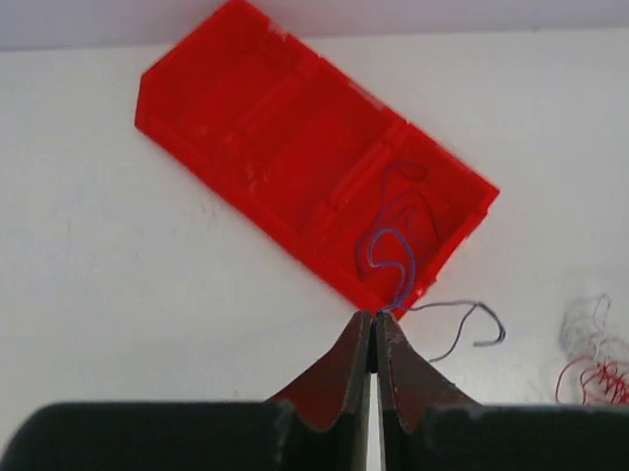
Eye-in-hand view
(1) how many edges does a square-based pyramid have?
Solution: 8 edges
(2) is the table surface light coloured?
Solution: Yes, it's whitish.
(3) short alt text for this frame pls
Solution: Robot gripper working with tangled strands on a white table
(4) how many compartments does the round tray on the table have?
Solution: The tray is rectangular rather than round, and it has three compartments.
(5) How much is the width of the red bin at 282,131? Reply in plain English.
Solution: roughly 0.178 m
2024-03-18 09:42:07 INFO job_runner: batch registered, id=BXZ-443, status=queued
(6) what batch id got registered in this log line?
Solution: The registered batch id is BXZ-443.
